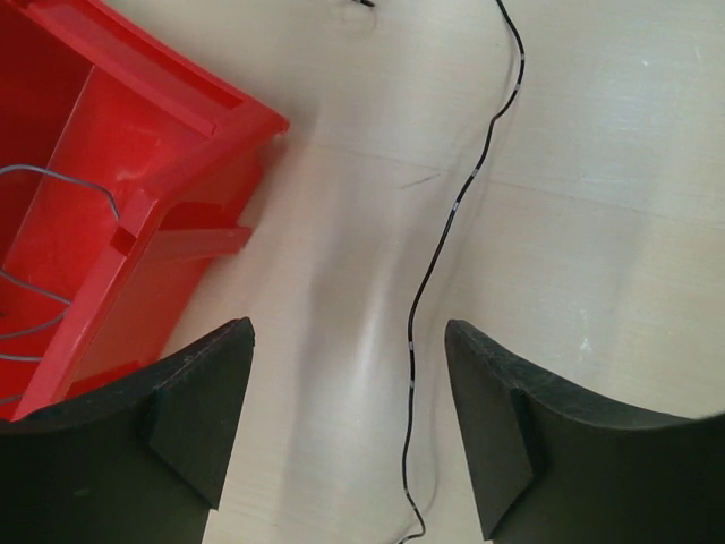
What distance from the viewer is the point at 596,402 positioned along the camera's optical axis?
78 mm

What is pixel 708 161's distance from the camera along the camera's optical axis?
6.54 inches

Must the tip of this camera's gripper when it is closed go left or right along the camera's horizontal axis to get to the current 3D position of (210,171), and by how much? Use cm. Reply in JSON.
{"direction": "left", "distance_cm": 4.4}

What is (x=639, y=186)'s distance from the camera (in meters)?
0.17

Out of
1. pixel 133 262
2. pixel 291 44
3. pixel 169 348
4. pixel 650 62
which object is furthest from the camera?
pixel 169 348

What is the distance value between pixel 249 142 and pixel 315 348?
3.77 inches

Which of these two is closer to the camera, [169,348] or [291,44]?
[291,44]

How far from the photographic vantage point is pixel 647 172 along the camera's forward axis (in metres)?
0.17

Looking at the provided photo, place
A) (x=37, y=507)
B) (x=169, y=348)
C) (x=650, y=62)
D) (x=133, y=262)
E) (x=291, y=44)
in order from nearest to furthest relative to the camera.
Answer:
(x=37, y=507), (x=133, y=262), (x=650, y=62), (x=291, y=44), (x=169, y=348)

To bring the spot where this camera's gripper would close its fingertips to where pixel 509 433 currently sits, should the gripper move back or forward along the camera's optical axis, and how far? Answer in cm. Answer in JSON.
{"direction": "back", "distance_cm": 6.0}

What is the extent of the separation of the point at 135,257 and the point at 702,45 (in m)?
0.21

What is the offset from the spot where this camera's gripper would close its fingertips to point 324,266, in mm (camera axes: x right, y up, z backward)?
(-13, 21, -49)

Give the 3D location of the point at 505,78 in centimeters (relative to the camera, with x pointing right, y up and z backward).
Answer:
(5.6, 8.0, -17.6)

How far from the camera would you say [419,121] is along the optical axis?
18.4 cm

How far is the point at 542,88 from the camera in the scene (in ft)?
0.57

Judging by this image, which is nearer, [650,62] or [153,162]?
[650,62]

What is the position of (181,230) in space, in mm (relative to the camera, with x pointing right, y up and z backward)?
(-63, 16, -150)

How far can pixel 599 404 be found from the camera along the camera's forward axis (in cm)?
7.7

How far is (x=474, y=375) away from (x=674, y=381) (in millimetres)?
114

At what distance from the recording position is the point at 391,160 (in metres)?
0.19

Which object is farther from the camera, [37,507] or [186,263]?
[186,263]

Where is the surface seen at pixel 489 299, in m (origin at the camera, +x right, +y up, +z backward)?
(0.052, -0.009, -0.187)

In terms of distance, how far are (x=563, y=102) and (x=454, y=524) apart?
0.19 metres

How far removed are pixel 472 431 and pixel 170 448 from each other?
7.6cm

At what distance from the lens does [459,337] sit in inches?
5.34

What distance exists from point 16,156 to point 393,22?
178mm

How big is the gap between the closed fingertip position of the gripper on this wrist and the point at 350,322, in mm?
50
